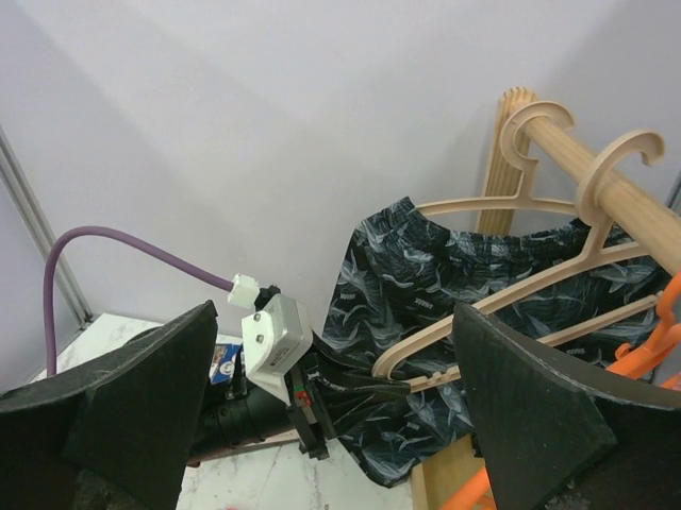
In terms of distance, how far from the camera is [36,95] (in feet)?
2.461

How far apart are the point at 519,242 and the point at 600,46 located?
261mm

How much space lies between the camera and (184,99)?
2.243 ft

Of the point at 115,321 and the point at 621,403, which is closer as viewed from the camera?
the point at 621,403

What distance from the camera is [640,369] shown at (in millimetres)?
275

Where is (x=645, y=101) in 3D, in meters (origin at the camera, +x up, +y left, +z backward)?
(0.200, -0.396, -0.531)

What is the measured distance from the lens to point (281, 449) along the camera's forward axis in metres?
0.744

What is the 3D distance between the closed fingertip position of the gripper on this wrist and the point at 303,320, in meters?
0.142

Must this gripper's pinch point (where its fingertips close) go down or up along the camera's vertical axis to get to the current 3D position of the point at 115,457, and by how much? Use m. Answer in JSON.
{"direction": "down", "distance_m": 0.019}

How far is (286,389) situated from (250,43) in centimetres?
52.2

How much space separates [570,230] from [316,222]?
408 millimetres

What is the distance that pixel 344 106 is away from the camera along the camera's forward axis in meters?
0.626

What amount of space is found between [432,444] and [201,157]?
630 millimetres

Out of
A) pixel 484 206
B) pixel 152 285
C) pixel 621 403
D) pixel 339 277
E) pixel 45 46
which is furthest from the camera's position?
pixel 152 285

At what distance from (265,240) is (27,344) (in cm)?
64.1

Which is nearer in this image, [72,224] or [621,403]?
[621,403]

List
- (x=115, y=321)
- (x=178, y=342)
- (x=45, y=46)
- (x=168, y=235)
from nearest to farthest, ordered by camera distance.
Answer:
(x=178, y=342)
(x=45, y=46)
(x=168, y=235)
(x=115, y=321)

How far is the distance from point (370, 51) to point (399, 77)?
0.173 ft

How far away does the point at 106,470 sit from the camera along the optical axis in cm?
7.9

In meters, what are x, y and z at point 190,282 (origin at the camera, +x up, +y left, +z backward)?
(-0.058, 0.330, -0.928)

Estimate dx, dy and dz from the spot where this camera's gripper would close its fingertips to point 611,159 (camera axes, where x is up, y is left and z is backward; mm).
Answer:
(94, -209, -164)

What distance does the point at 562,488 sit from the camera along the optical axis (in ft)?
0.253

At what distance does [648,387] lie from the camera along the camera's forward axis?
0.252 ft

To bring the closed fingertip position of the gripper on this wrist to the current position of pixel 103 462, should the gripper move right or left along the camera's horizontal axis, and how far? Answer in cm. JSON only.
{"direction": "left", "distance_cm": 4.2}

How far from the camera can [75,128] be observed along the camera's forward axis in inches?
30.32

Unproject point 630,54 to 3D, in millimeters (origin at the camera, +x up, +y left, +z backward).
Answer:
(248, -360, -507)
